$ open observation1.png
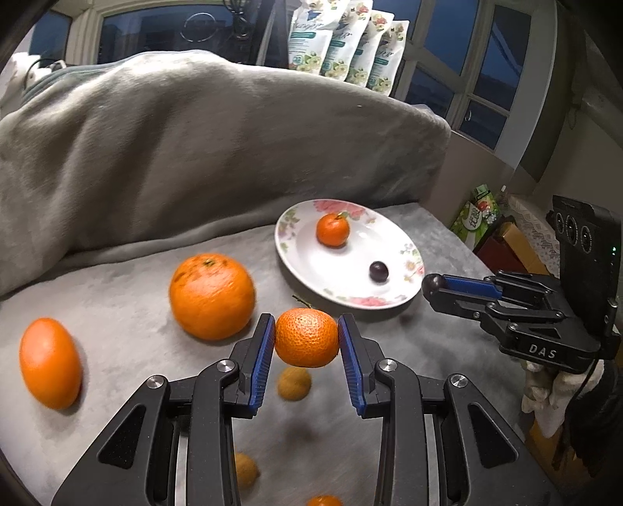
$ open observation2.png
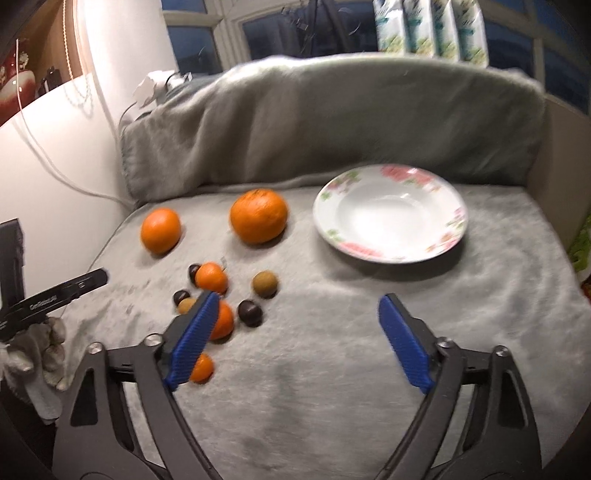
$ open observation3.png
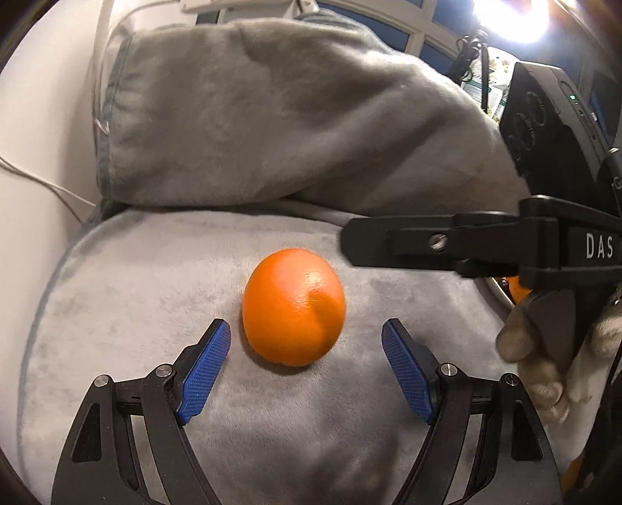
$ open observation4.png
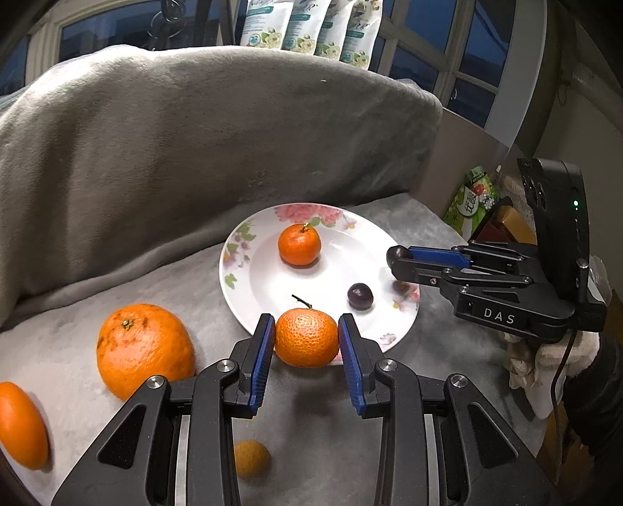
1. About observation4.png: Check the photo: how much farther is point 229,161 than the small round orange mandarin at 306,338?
8.0 centimetres
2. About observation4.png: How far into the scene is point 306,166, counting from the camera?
25.2 centimetres
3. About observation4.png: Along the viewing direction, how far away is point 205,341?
16.6 centimetres
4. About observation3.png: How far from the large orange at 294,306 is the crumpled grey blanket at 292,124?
15.6 centimetres
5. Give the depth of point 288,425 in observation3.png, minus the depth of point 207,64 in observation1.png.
-3.7 centimetres
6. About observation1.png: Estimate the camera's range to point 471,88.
118.9 centimetres
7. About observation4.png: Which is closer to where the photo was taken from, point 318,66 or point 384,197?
Point 318,66
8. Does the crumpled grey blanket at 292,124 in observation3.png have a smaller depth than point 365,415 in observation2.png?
No
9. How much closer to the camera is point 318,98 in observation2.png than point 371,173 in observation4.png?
5.7 centimetres
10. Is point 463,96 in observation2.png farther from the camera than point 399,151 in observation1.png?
No
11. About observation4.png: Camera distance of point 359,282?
23.0 centimetres
